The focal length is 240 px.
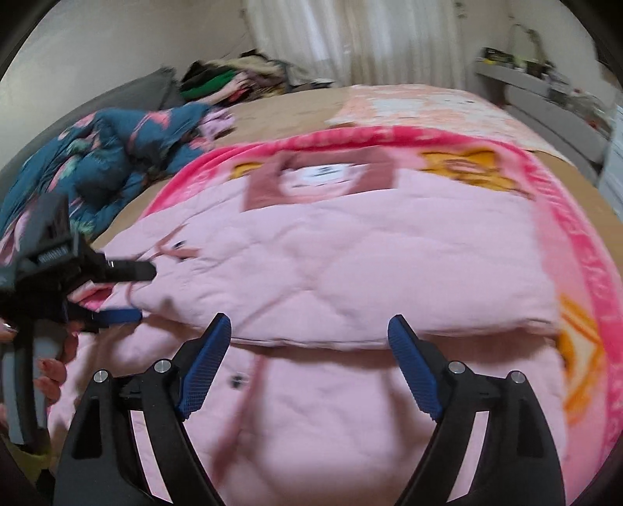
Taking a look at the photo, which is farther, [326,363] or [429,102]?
[429,102]

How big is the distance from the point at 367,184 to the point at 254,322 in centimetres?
22.0

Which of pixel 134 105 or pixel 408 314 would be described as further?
pixel 134 105

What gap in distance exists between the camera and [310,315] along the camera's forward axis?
0.17 metres

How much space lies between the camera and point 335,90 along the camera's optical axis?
3.710 ft

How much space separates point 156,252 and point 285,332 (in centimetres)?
24.9

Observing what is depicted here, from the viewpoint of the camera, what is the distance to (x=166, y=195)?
50.8cm

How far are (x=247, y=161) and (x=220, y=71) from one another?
172.7 cm

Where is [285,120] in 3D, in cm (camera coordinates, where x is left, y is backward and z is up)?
(9.1, -78.8, 50.3)

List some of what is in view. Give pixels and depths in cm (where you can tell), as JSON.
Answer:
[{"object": "pink blanket", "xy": [576, 241]}, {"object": "bed", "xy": [280, 113], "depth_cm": 90.3}]

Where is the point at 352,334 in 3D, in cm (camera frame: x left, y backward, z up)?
(-2.8, -14.9, -5.2)

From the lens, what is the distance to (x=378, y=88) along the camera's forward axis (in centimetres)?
104.1

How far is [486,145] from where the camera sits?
1.110 ft

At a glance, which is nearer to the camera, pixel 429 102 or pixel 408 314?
pixel 408 314

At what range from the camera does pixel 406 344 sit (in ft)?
0.30

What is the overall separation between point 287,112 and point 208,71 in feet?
4.13

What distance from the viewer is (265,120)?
873mm

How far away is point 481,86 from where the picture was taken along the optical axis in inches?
60.97
